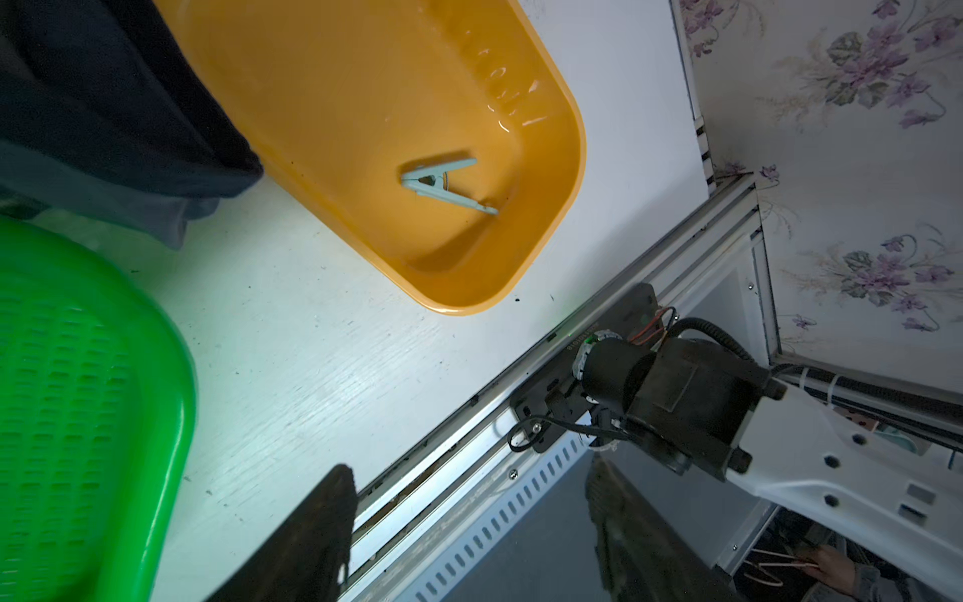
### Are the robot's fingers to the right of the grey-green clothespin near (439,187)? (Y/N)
Y.

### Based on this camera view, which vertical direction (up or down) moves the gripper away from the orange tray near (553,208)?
down

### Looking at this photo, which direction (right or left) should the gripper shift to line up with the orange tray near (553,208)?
right

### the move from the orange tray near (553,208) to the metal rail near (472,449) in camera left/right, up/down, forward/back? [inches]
left by 2.3, then down by 7.4, then forward by 2.8

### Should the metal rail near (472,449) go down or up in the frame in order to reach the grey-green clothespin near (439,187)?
up

